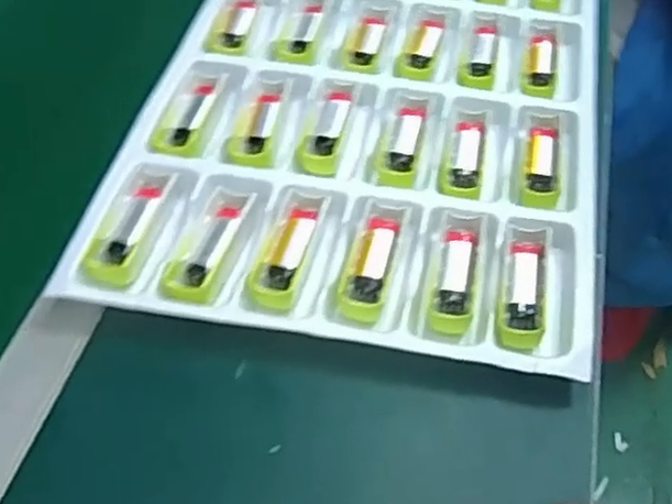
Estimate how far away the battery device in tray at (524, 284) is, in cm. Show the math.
Edge pixels: (523, 230), (519, 352)
Physical size ≈ 7.5 cm
Size in pixels = √((523 − 519)² + (352 − 230)²) = 122 px
Focal length ≈ 760 px
Depth = focal length × physical size / size in pixels = 760 × 7.5 / 122 = 46.7 cm
